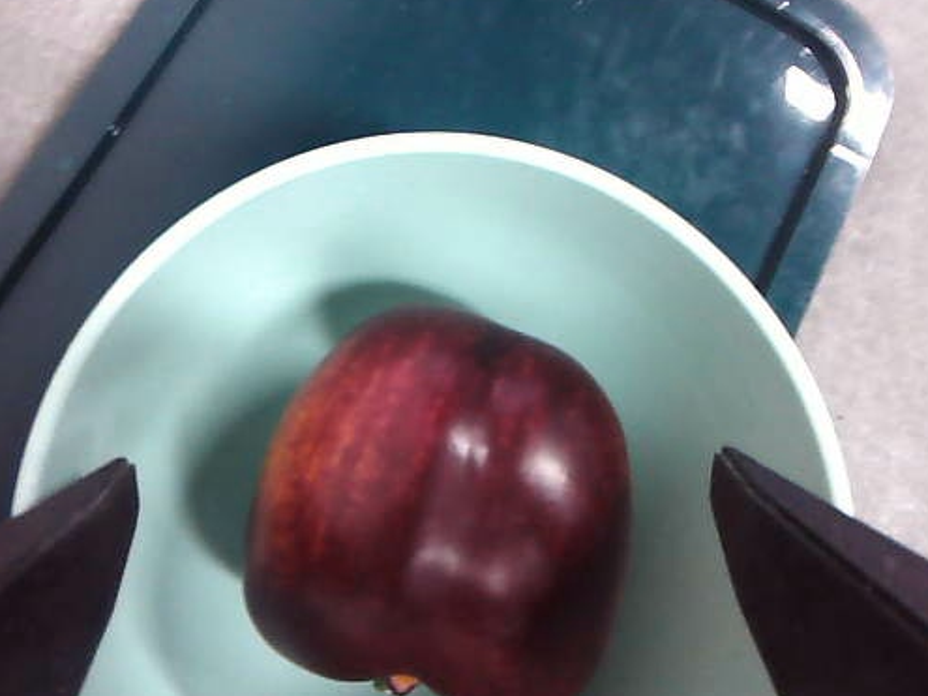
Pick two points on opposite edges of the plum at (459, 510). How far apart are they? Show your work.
Actual span ≈ 6.2 cm
Opposite edges: (265, 462), (625, 551)
Span in pixels = √((625 - 265)² + (551 - 462)²) = 371 px
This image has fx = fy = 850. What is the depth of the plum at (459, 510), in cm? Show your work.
Distance from the camera = focal length · actual span / span in pixels = 850 · 6.2 / 371 = 14.2 cm
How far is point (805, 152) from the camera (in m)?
0.20
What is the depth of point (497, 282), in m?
0.17
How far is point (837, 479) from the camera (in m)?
0.13
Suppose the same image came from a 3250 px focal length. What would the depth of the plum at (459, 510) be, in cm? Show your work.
Distance from the camera = focal length · actual span / span in pixels = 3250 · 6.2 / 371 = 54.3 cm
